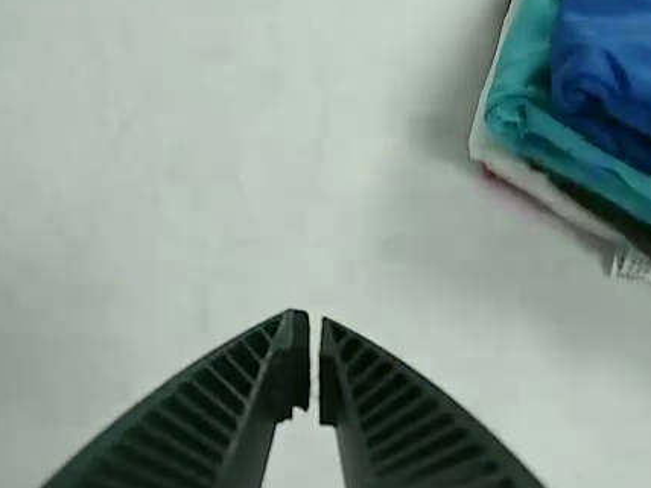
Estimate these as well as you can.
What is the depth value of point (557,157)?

28 cm.

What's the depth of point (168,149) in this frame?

32 cm.

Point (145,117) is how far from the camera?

32 cm.

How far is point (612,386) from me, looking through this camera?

29 cm.

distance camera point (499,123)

28 cm.

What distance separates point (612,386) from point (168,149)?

22 cm.

